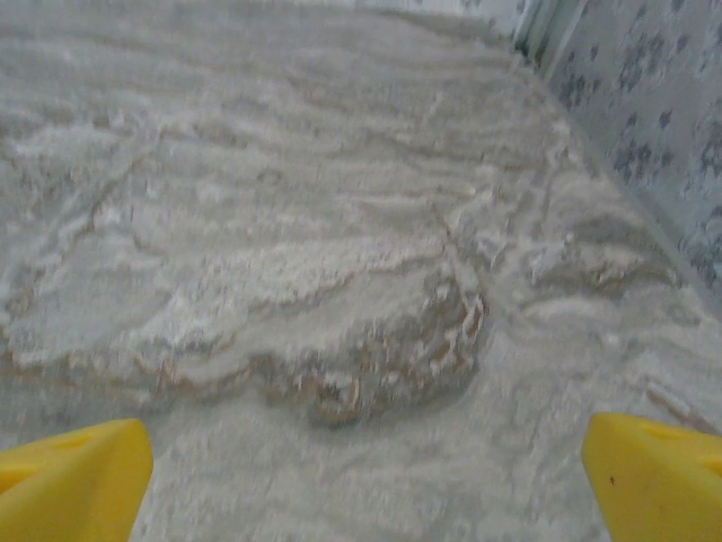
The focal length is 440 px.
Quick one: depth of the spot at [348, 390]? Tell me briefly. The camera is separated from the spot at [348, 390] by 18.1cm.
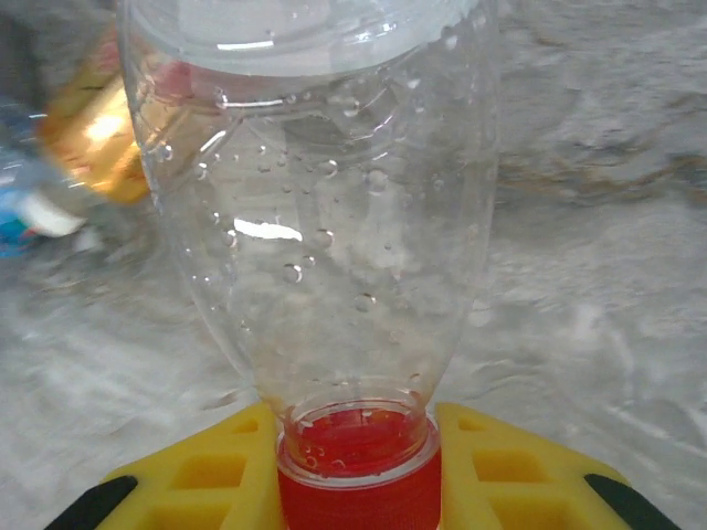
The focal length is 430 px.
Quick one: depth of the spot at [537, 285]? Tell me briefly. The camera is separated from the spot at [537, 285] by 19.5cm.
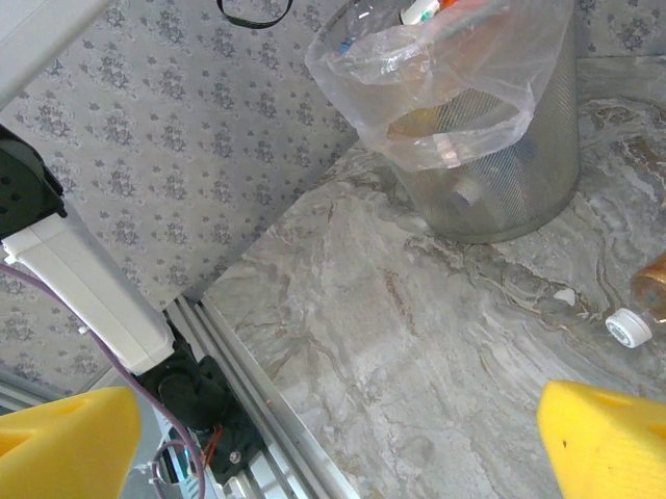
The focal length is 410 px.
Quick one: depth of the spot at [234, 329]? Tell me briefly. The camera is separated from the spot at [234, 329] by 65.3cm.
